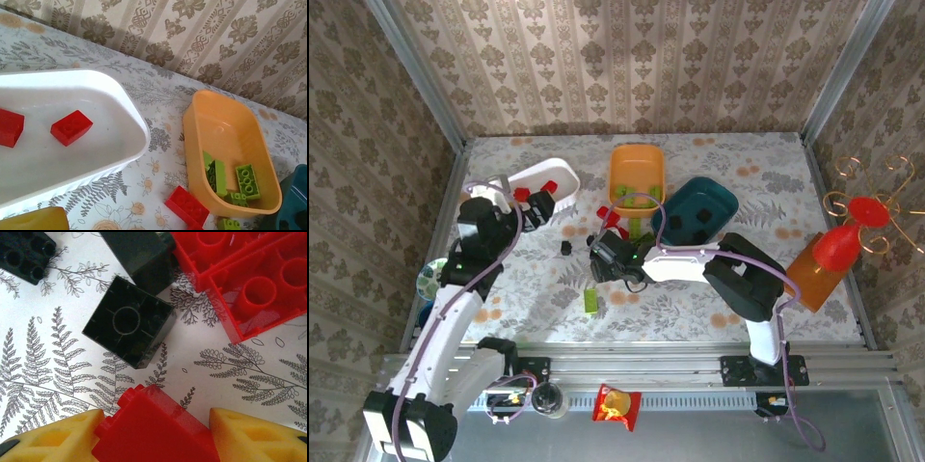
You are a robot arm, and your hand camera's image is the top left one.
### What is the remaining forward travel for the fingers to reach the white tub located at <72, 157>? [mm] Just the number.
226

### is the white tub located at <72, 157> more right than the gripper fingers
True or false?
False

